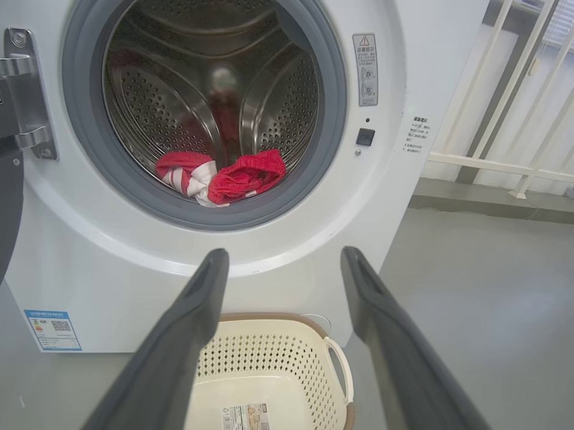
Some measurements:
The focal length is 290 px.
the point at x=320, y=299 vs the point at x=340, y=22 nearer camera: The point at x=340, y=22
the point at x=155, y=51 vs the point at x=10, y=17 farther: The point at x=155, y=51
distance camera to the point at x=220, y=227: 44cm
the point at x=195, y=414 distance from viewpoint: 46cm
